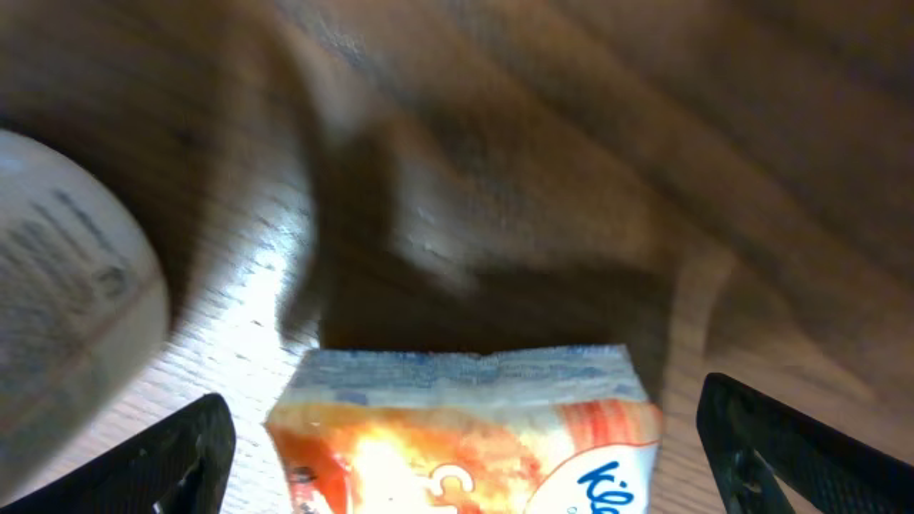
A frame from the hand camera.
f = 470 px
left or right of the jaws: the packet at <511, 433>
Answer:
right
